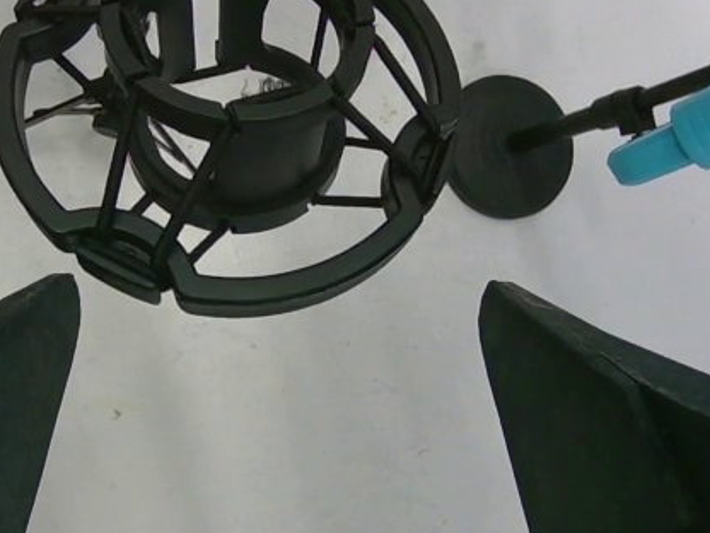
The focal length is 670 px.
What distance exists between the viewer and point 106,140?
445mm

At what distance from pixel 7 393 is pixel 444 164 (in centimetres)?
9.1

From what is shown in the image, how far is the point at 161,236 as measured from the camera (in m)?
0.12

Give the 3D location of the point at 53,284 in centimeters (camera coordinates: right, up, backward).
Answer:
(-6.1, -0.4, -13.2)

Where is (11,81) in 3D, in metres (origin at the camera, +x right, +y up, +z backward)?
(-0.070, 0.037, -0.128)

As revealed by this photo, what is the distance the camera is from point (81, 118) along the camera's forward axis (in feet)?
1.44

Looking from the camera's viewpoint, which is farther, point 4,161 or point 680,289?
point 680,289

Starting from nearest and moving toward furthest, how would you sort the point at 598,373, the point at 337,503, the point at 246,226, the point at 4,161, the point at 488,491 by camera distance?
the point at 598,373 < the point at 4,161 < the point at 246,226 < the point at 337,503 < the point at 488,491

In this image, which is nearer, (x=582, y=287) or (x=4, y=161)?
(x=4, y=161)

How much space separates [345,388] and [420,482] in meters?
0.09

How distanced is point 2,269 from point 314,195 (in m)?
0.35

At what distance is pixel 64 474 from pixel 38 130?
22.8 centimetres

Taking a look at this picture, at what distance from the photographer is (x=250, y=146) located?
0.12 meters

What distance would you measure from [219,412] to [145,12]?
0.37m

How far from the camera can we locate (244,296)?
11.7cm

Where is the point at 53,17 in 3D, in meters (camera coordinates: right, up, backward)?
(-0.065, 0.053, -0.135)

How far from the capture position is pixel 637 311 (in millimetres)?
586

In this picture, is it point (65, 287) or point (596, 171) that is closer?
point (65, 287)

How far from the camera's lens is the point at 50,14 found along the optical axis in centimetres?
13.4

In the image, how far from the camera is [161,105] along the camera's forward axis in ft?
0.36

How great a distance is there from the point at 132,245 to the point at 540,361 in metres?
0.07

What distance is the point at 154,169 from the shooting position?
5.35 inches

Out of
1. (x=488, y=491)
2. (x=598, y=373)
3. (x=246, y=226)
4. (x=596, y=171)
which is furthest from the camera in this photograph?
(x=596, y=171)
